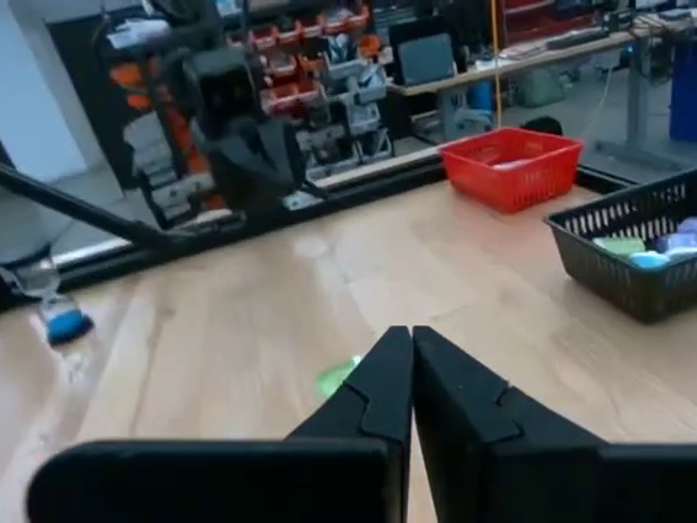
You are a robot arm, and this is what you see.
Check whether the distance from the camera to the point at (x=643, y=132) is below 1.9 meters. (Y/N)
N.
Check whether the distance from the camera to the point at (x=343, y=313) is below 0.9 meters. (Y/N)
Y.
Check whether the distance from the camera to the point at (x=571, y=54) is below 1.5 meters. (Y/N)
N.
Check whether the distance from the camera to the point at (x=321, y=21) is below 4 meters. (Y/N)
Y.
